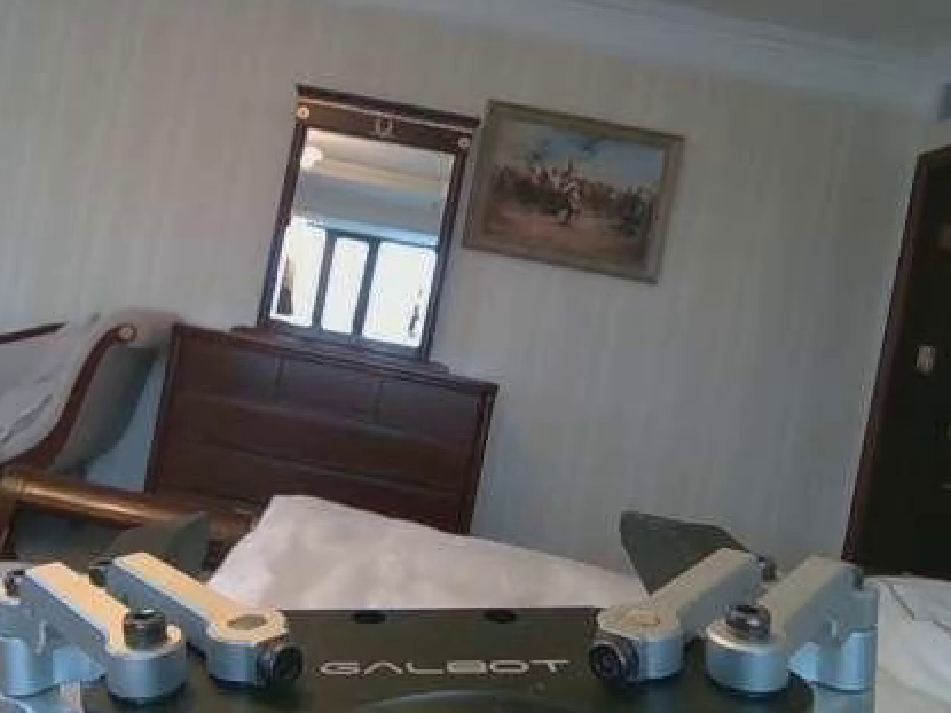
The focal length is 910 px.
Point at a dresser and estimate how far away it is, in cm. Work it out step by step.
Position in the image: (269, 416)
Edges: (162, 404), (482, 451)
Size in pixels = √((482 - 162)² + (451 - 404)²) = 323 px
Real size ≈ 112.6 cm
Depth = focal length · real size / size in pixels = 910 · 112.6 / 323 = 317.2 cm
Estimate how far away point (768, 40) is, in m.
3.65
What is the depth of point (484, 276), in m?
3.63
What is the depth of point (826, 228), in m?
3.63
